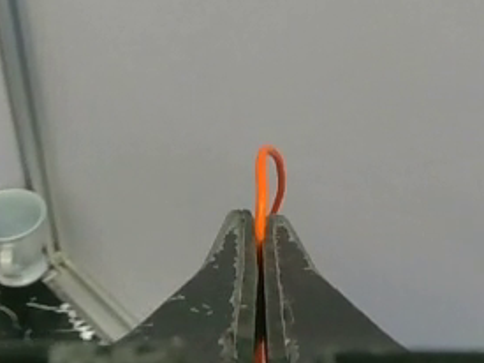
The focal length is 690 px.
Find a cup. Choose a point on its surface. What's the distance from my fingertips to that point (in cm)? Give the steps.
Where the fingertips would meet: pixel (257, 224), depth: about 14.9 cm
Cup: pixel (6, 219), depth: about 82.6 cm
Forward = object depth - fingertip depth = 82.6 - 14.9 = 67.7 cm
Right of the fingertips: about -31.0 cm
Down from the fingertips: about 8.3 cm
Distance = sqrt(forward^2 + right^2 + down^2) = sqrt(67.7^2 + (-31.0)^2 + 8.3^2) = 74.9 cm
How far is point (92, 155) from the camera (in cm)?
75.3
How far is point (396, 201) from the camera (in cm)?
46.0
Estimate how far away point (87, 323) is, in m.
0.812
